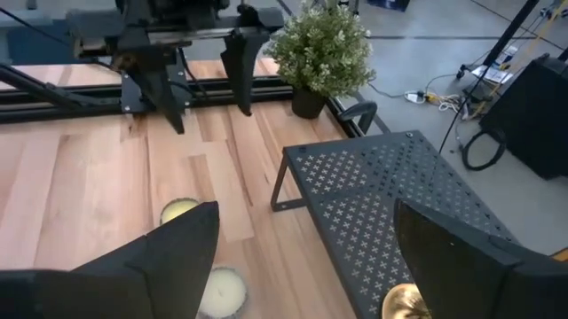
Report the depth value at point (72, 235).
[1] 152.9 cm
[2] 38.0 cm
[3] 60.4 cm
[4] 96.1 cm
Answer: 2
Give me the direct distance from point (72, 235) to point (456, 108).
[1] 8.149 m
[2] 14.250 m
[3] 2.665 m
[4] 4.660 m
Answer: 3
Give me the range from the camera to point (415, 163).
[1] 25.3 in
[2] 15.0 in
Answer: 2
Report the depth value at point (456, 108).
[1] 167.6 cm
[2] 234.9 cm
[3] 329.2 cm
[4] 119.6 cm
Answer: 2
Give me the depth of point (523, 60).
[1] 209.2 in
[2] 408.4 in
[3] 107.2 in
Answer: 3
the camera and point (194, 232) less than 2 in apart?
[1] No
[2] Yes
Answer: 1
